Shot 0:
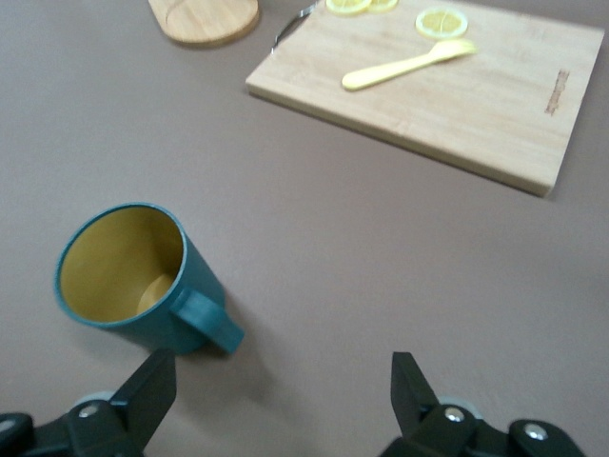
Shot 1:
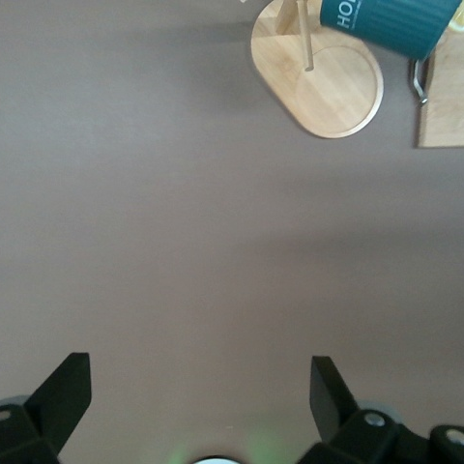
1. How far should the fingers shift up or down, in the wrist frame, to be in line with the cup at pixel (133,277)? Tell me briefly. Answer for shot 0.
1.6 cm up.
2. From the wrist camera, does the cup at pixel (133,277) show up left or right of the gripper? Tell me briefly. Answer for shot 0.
It's left for the cup at pixel (133,277).
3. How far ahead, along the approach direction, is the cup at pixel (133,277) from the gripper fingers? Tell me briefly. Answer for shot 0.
12.7 cm or so.
